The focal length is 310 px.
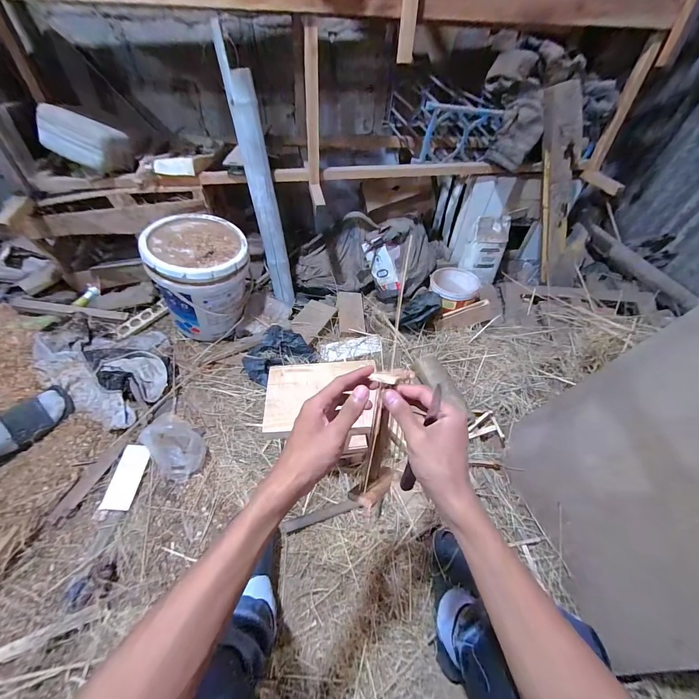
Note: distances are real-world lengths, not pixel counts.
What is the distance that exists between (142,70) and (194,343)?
109.3 centimetres

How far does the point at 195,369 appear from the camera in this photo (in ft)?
3.388

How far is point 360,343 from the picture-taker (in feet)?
3.706

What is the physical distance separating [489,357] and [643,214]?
118.6 centimetres

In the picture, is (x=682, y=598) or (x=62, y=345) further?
(x=62, y=345)

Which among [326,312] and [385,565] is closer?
[385,565]

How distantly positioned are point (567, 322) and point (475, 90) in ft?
3.542

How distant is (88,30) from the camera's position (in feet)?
3.647

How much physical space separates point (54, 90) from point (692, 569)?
2202 millimetres

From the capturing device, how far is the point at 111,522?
0.748 m

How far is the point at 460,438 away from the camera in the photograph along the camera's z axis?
0.302 meters

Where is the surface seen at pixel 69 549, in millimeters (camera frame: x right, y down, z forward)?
(-630, 450, 705)

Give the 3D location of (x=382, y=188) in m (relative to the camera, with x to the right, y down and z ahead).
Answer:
(0.145, -0.710, 1.379)

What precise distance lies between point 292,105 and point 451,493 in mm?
1546

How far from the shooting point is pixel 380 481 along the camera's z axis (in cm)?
37.9

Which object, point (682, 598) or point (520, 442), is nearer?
point (682, 598)

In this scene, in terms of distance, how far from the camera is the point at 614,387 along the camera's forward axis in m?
0.680

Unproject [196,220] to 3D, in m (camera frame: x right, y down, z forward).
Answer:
(-0.503, -0.425, 1.028)

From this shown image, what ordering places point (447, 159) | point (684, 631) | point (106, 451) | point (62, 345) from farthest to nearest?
point (447, 159)
point (62, 345)
point (106, 451)
point (684, 631)

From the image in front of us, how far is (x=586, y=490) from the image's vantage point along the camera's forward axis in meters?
0.709

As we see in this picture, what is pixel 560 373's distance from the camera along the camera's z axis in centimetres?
100.3

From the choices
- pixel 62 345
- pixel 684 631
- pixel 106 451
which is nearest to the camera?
pixel 684 631

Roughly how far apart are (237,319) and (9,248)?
94.4 cm
